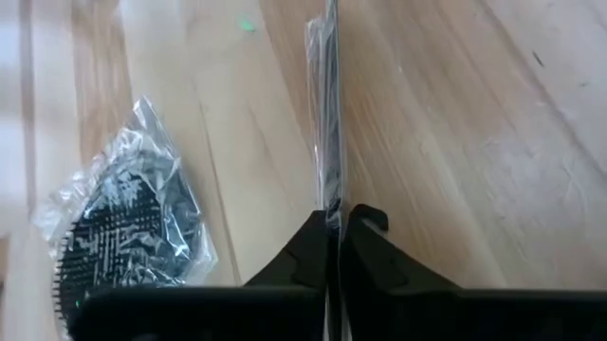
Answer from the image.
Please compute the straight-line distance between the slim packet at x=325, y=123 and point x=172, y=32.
about 0.09 meters
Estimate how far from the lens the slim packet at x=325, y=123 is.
about 0.11 meters
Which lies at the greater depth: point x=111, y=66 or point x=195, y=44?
point x=111, y=66
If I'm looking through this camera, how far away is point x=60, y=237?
about 0.15 meters
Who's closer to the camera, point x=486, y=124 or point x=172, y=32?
point x=486, y=124
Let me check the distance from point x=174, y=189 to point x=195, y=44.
about 0.07 meters
